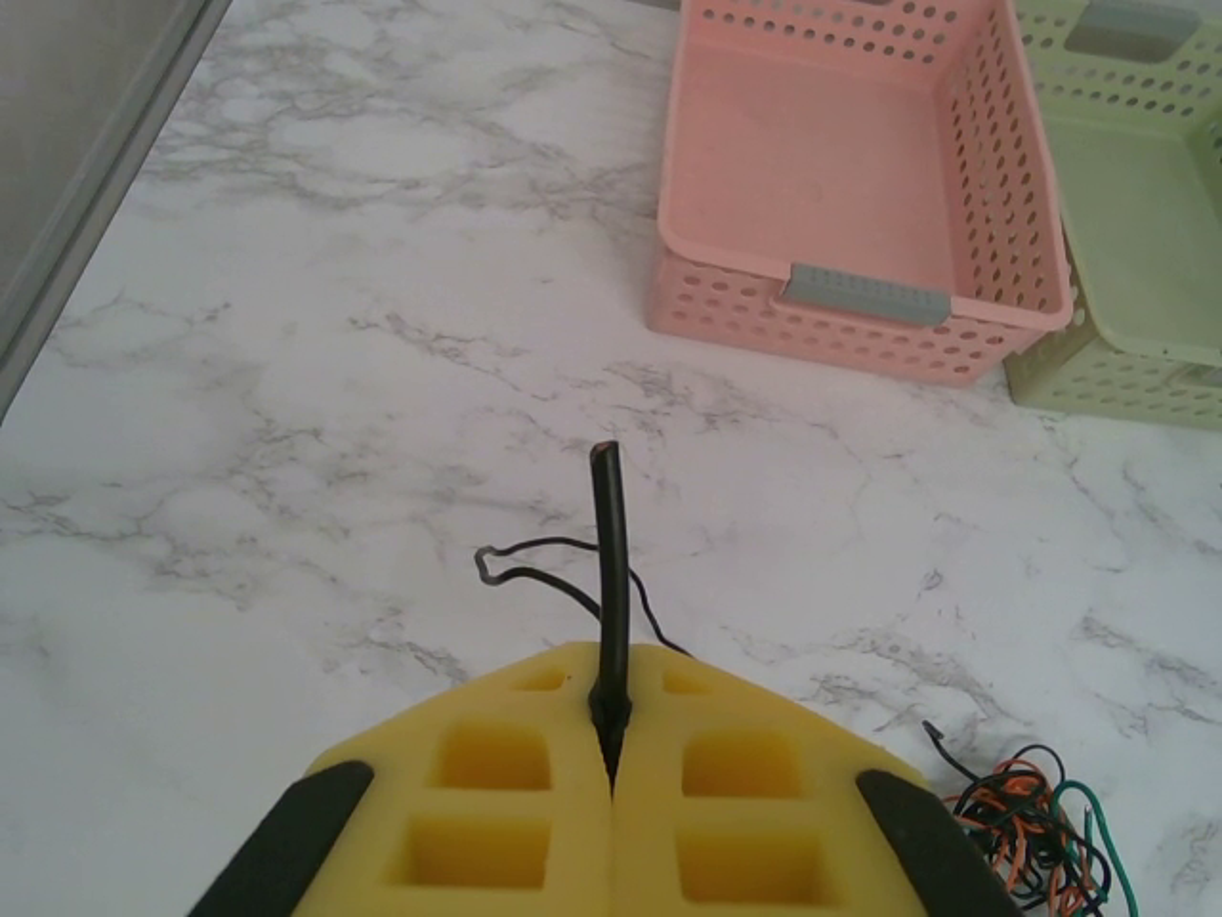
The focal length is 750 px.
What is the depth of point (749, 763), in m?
0.073
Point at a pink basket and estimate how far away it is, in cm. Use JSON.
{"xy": [860, 218], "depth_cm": 48.2}
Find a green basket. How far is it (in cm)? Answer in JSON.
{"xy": [1127, 75], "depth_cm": 52.8}
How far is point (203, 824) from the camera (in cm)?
29.0
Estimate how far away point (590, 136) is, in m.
0.486
